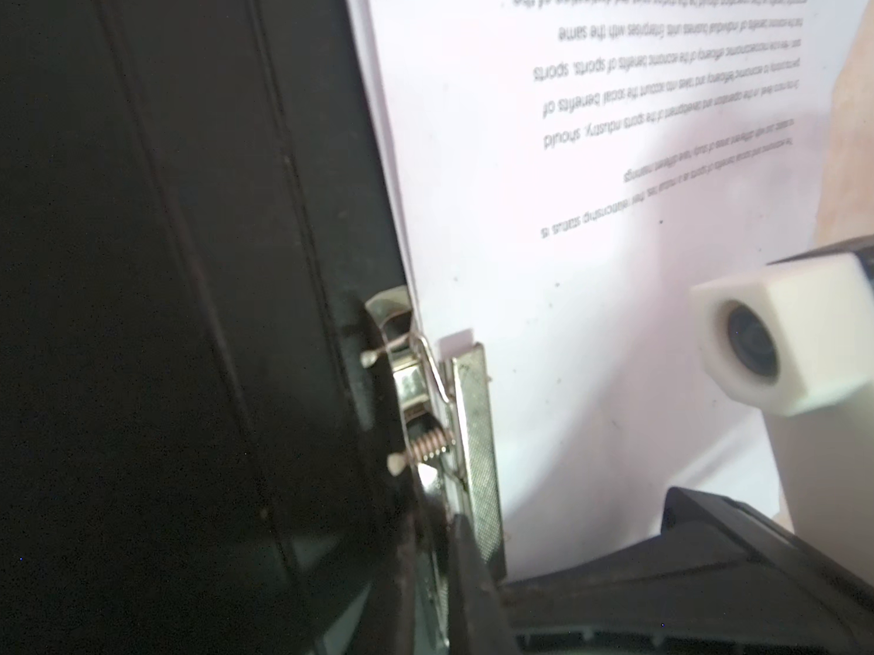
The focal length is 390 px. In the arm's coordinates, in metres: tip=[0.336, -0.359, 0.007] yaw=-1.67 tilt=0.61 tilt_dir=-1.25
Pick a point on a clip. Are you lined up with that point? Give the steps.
Clip: at (472, 436)
Spot straight below the gripper: (424, 540)
Gap right in the image ≈ 0.010 m
Gap up in the image ≈ 0.025 m
Image right, in the arm's axes = (cos(yaw), sin(yaw)) = (cos(-1.67), sin(-1.67)) = (-0.099, -0.995)
Image up, in the arm's axes = (-sin(yaw), cos(yaw)) = (0.995, -0.099)
Move = gap right × image right + gap up × image up = 0.010 × (-0.099, -0.995) + 0.025 × (0.995, -0.099) = (0.024, -0.012) m
New position = tip + move = (0.336, -0.359) + (0.024, -0.012) = (0.360, -0.371) m
Distance to move = √(0.024² + (-0.012)²) = 0.027 m
Lined up (within 0.02 m)? 0.027 ≥ 0.02, so no
